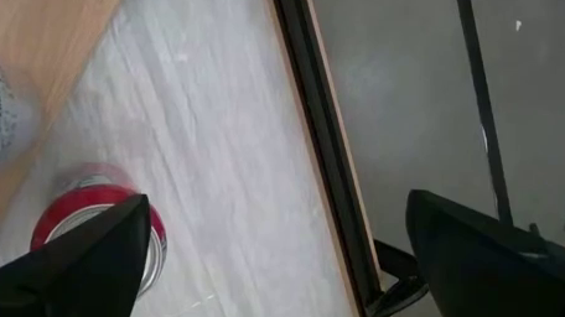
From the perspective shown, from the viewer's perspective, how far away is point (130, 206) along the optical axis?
9.2 cm

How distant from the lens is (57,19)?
0.22 metres

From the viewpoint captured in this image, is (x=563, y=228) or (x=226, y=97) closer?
(x=226, y=97)

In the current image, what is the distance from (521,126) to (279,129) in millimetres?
1799

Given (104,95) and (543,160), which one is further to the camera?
(543,160)

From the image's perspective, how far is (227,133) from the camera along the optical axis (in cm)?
33.2

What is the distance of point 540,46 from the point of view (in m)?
1.84

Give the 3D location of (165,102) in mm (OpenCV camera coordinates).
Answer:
(-92, -44, 306)

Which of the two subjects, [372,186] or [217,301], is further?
[372,186]

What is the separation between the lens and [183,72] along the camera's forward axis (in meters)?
0.31

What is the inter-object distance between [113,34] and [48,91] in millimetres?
77

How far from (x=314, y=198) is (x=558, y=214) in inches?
81.06

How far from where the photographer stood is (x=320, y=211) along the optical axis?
384 millimetres

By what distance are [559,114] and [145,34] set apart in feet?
7.00

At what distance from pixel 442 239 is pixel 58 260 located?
8.2 centimetres

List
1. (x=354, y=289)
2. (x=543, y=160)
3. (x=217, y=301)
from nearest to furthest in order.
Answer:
1. (x=217, y=301)
2. (x=354, y=289)
3. (x=543, y=160)

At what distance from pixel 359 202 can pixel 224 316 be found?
16.0 cm

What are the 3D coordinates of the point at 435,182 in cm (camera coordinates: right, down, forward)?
(58.8, 9.2, 163.2)

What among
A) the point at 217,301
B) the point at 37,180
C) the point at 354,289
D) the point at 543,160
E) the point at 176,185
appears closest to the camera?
the point at 37,180

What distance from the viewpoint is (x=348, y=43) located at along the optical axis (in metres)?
1.38

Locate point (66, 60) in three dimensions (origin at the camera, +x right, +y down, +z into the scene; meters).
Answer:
(-0.131, -0.060, 0.229)

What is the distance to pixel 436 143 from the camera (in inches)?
63.49

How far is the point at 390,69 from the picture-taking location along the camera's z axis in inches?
58.00
